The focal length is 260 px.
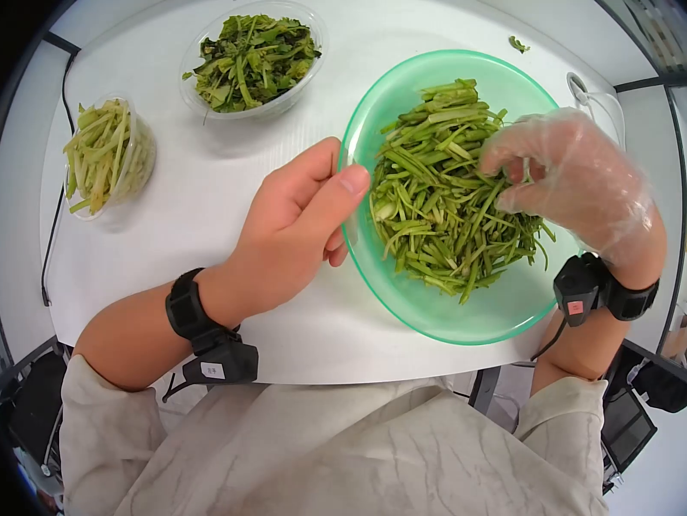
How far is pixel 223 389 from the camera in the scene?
260 millimetres

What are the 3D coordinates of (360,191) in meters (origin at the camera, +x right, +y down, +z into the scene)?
(0.009, -0.037, 0.143)

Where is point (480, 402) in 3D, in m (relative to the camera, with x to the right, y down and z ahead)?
(0.248, 0.268, 0.386)

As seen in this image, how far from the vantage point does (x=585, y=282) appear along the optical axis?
125mm

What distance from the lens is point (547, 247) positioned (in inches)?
8.01

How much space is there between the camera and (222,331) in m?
0.188

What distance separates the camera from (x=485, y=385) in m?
0.380

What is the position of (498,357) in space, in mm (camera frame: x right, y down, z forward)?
(192, 125, 272)

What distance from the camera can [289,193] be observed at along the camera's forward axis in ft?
0.498

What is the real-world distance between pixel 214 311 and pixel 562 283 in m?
0.250

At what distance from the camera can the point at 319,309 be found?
245 mm

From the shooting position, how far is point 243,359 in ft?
0.581

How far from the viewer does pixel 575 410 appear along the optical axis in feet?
0.496
